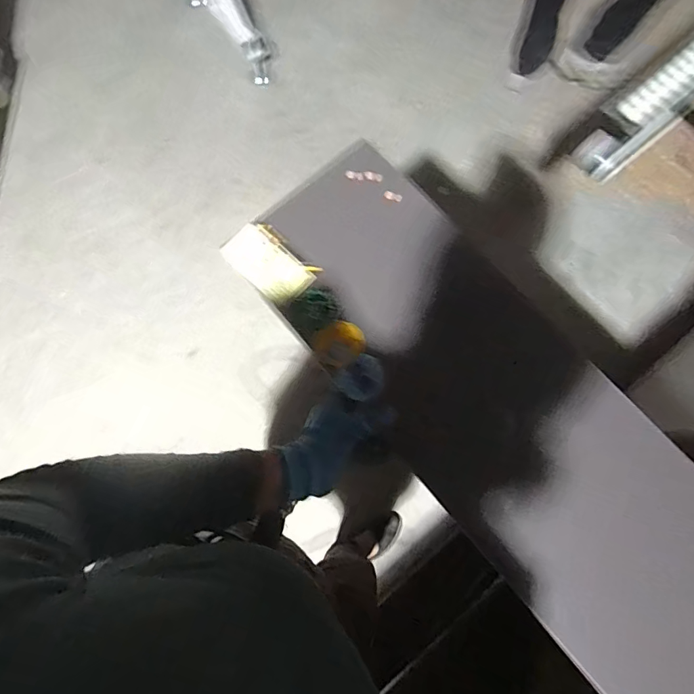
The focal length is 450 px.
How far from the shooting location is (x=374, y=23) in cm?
185.0

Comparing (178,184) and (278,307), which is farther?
(178,184)

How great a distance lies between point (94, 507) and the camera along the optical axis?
358 millimetres

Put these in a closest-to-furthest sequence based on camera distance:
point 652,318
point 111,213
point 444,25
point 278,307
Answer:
point 278,307 → point 652,318 → point 111,213 → point 444,25

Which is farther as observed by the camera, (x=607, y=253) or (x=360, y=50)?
(x=360, y=50)

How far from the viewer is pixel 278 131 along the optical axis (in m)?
1.672

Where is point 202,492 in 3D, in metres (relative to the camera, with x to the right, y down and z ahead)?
(-0.129, 0.130, 0.397)

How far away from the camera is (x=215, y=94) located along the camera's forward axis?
5.688 ft

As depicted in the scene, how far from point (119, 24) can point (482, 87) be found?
56.82 inches

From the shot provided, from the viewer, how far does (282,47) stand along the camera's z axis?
176.4cm

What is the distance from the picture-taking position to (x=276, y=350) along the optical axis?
145.7 cm

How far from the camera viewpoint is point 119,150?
5.469 ft

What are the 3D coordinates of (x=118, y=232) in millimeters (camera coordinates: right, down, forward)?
(-834, -417, 1610)

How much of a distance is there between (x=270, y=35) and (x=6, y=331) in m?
1.497

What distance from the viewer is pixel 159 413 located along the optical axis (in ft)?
4.830

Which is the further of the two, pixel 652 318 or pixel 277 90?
pixel 277 90

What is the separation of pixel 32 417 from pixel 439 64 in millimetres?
1956

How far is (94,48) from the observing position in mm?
1728

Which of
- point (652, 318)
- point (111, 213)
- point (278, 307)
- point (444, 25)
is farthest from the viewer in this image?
point (444, 25)

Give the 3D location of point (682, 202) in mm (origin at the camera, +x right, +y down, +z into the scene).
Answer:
(1210, -522, 1623)

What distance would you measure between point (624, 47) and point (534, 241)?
2.434ft

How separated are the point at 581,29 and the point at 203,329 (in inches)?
67.94

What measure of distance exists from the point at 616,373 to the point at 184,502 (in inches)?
57.73
